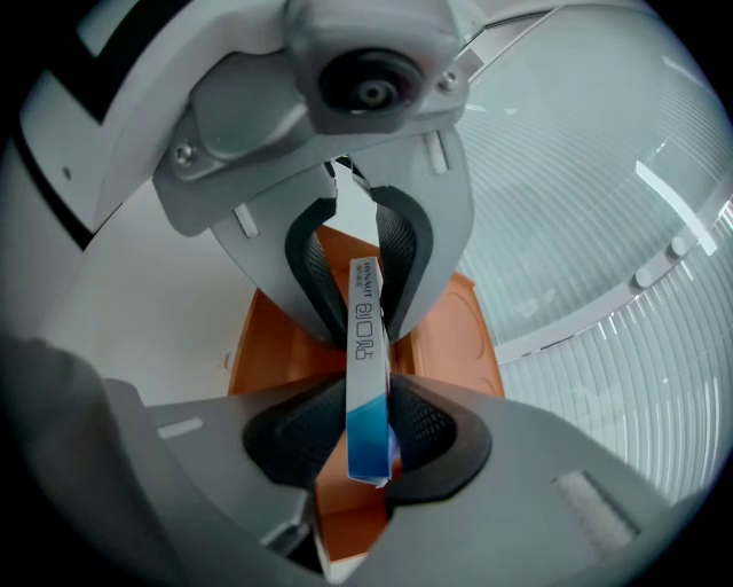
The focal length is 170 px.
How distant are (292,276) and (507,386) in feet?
1.33

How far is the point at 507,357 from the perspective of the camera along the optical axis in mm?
259

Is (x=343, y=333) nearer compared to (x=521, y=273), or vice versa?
(x=343, y=333)

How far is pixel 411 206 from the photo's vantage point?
0.07 meters

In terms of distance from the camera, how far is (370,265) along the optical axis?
10.5 cm

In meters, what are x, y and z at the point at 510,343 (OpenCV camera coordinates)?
(0.268, 0.103, 0.264)

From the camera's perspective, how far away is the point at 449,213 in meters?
0.07

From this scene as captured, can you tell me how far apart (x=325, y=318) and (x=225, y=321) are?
0.08 meters

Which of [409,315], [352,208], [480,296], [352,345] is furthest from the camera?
[480,296]

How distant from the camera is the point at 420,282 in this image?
3.56 inches

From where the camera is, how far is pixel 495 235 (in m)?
0.37

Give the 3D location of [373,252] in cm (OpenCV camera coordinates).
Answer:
(0.5, -3.2, 15.4)

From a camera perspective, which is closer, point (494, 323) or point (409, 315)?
point (409, 315)

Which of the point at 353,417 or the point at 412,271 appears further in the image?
the point at 412,271

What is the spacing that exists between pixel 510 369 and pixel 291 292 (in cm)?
39.6

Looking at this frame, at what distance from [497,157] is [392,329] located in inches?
24.61

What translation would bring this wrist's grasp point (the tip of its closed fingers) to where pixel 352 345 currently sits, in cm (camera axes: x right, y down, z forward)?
(-0.1, -2.5, -2.5)

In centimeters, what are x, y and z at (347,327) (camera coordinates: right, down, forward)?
(-1.1, 2.2, 9.5)

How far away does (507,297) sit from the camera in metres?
0.31

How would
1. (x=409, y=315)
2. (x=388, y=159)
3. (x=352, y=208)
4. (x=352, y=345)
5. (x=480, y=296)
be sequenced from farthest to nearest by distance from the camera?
(x=480, y=296) > (x=352, y=208) > (x=409, y=315) > (x=352, y=345) > (x=388, y=159)

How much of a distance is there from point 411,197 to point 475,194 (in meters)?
0.54

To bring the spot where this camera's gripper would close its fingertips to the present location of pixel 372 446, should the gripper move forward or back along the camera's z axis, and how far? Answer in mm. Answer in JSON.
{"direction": "back", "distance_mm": 49}

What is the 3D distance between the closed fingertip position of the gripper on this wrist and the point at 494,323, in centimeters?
35.8

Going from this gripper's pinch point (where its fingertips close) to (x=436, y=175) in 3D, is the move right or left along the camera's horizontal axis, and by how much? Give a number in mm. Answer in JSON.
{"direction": "right", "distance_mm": 34}

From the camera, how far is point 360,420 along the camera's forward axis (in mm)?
64

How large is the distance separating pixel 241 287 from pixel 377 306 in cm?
11.0

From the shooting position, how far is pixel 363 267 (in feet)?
0.34
